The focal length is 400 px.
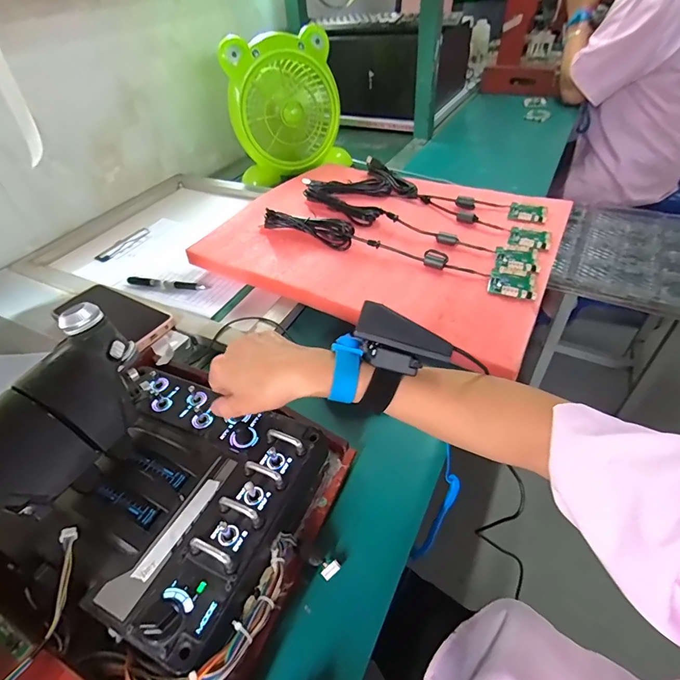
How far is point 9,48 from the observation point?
1.982 ft

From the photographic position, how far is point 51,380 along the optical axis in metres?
0.300

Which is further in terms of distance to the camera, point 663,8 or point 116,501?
point 663,8

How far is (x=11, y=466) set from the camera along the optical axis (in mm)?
275

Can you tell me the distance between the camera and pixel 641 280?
953 mm

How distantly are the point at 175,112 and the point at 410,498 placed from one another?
3.119ft

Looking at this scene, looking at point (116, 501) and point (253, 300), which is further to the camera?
point (253, 300)

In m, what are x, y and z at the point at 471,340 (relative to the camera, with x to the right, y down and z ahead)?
(0.153, 0.000, 0.464)

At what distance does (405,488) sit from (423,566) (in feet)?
2.592

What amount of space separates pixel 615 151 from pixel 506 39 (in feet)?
1.633

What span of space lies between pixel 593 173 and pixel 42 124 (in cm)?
144.3

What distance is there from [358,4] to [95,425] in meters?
1.641

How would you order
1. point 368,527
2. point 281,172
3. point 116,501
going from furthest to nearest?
point 281,172 → point 368,527 → point 116,501

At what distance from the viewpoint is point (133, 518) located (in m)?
0.297

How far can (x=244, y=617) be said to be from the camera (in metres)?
0.262

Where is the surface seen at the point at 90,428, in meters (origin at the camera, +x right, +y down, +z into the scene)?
(-0.189, 0.067, 0.302)

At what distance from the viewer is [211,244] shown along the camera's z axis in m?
0.616

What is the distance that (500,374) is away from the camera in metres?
0.449

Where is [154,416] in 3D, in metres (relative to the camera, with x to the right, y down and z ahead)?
(-0.172, 0.071, 0.369)

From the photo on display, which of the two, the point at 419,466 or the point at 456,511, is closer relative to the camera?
the point at 419,466

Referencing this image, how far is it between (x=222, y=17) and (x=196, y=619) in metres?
1.160

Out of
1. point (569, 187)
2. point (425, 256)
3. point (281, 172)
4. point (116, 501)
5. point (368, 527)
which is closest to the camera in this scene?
point (116, 501)

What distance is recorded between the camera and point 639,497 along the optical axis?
223mm
